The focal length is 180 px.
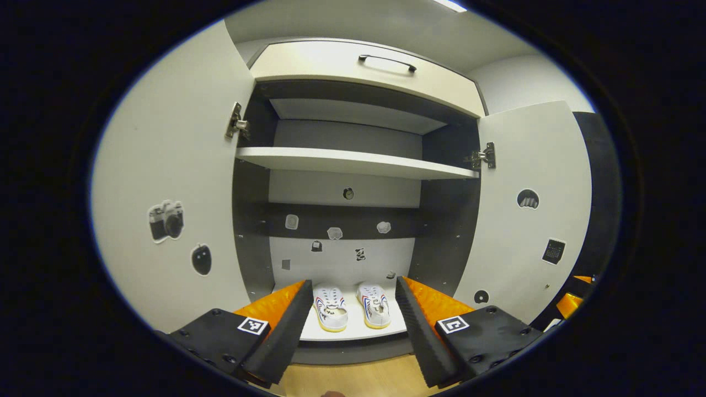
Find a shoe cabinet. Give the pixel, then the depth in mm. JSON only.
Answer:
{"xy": [353, 160], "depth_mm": 315}

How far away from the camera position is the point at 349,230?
57.4cm

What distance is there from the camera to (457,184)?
1.376 ft

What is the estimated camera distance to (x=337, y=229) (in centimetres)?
56.5

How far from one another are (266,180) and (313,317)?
0.474 metres

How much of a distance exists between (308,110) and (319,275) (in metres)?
0.608

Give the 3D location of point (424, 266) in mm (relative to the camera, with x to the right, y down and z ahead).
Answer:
(245, 256, 532)

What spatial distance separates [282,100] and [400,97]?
0.279 metres

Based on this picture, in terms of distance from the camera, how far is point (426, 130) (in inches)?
19.68

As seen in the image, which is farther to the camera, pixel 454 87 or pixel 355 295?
pixel 355 295

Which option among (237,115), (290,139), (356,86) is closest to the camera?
(237,115)

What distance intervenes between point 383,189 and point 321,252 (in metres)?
0.317

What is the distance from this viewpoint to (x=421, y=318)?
78mm

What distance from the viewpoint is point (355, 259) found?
59.4 cm

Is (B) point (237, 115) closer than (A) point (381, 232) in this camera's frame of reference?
Yes

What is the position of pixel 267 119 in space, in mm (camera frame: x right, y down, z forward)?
(-226, -244, 383)

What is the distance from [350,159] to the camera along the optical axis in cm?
31.2

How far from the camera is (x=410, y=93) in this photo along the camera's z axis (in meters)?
0.279
